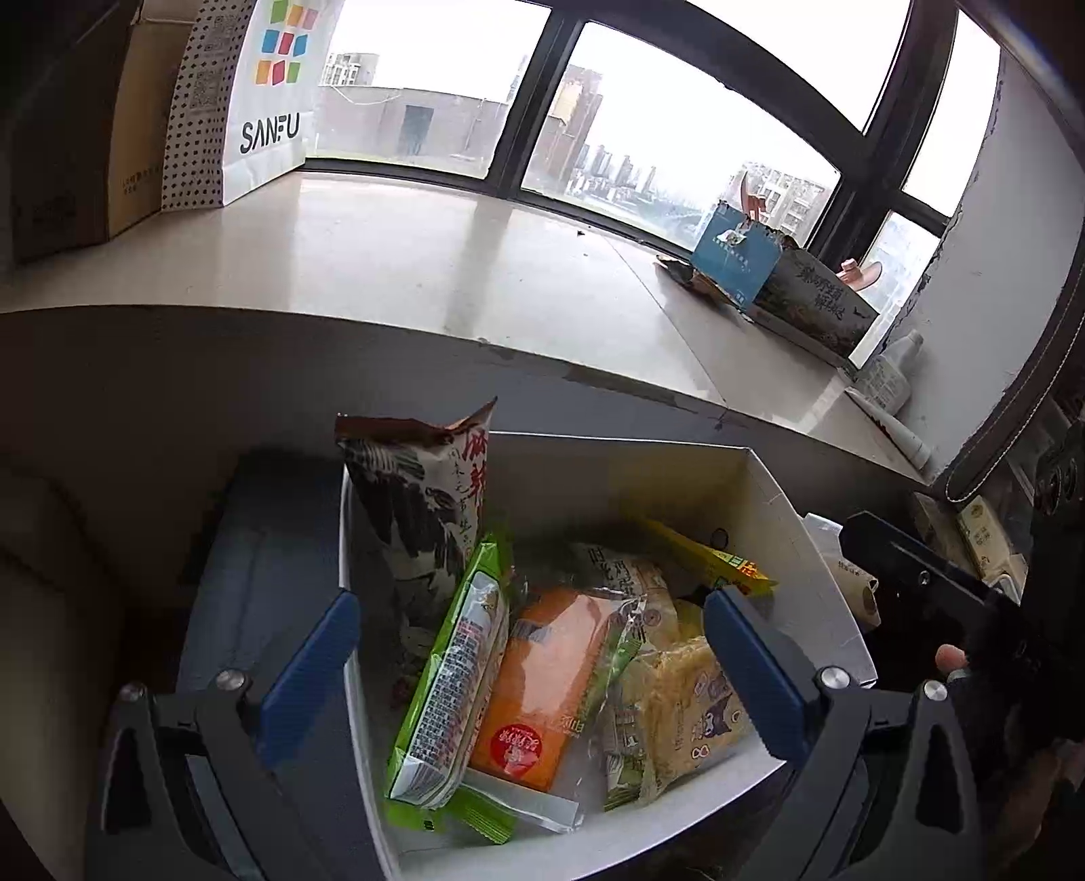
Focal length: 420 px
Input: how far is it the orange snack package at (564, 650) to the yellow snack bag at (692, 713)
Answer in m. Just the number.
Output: 0.082
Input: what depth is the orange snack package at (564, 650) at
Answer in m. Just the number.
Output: 0.222
